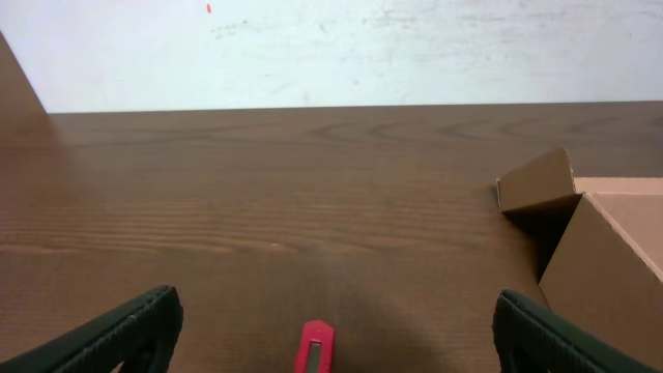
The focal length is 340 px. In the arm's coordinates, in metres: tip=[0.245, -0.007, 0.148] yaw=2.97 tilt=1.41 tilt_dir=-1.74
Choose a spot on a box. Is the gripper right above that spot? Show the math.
Box: pixel (602, 280)
Where the gripper would land: below the picture
Gap right in the picture ≈ 0.170 m
Gap up in the picture ≈ 0.082 m
Picture right, in the arm's axes = (cos(yaw), sin(yaw)) = (cos(2.97), sin(2.97)) = (-0.985, 0.171)
Picture up, in the arm's axes = (-sin(yaw), cos(yaw)) = (-0.171, -0.985)
Move = gap right × picture right + gap up × picture up = 0.170 × (-0.985, 0.171) + 0.082 × (-0.171, -0.985) = (-0.181, -0.052) m
New position = tip + move = (0.245, -0.007) + (-0.181, -0.052) = (0.064, -0.059) m
Length of the move = √((-0.181)² + (-0.052)²) = 0.188 m
Lined up (within 0.02 m)? 0.188 ≥ 0.02, so no
